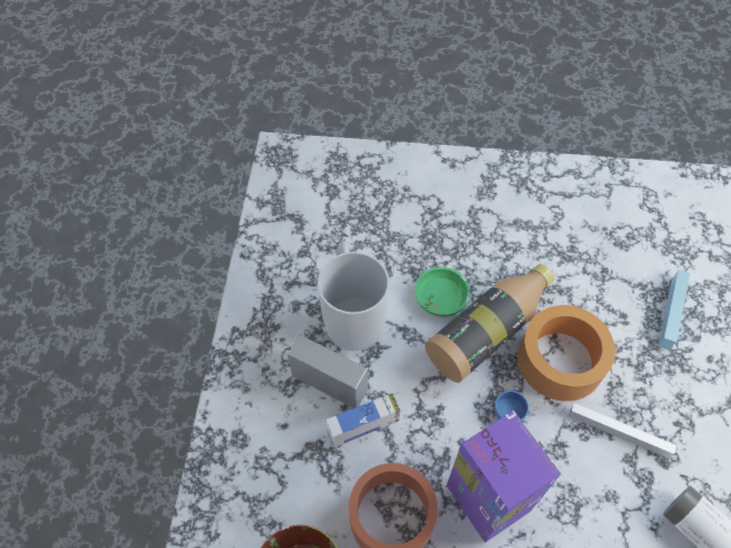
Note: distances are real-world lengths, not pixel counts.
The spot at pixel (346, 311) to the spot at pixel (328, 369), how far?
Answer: 0.12 m
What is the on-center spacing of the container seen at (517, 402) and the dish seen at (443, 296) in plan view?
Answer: 0.17 m
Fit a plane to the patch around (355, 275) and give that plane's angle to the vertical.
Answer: 2 deg
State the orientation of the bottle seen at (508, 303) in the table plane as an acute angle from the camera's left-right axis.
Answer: 42 deg
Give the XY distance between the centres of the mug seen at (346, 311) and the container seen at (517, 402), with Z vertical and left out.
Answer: 0.22 m
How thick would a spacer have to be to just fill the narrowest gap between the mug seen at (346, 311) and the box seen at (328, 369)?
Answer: 0.03 m
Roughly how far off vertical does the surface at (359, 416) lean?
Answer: 90 deg
